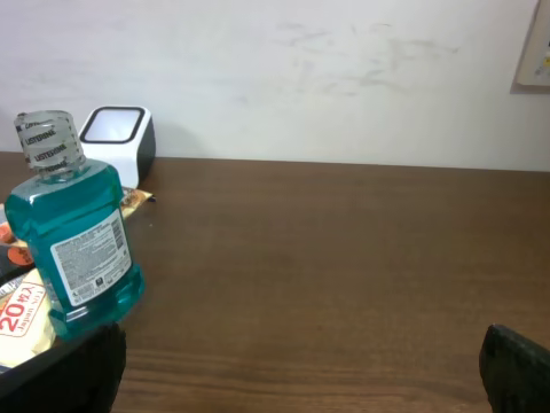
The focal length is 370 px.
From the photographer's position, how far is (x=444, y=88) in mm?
560

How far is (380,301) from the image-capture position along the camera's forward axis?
345mm

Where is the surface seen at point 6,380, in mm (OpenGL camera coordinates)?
(-46, -30, -66)

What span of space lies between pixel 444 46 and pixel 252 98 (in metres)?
0.297

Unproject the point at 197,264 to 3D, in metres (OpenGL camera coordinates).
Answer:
(-0.080, -0.061, -0.396)

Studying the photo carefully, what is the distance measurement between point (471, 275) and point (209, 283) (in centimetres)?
27.0

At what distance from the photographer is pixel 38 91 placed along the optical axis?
60.5 cm

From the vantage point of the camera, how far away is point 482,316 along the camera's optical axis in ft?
1.070

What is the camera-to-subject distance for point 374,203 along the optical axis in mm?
506

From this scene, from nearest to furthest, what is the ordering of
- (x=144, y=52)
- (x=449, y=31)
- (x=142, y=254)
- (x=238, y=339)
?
(x=238, y=339), (x=142, y=254), (x=449, y=31), (x=144, y=52)

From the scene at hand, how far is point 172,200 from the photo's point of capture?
51.4 centimetres

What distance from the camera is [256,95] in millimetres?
584

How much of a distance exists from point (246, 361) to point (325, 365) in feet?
0.202

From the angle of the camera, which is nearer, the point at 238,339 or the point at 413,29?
the point at 238,339

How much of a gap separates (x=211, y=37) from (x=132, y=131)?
0.177 meters

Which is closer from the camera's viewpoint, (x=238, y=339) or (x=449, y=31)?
(x=238, y=339)

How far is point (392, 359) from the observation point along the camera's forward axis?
29.0 cm
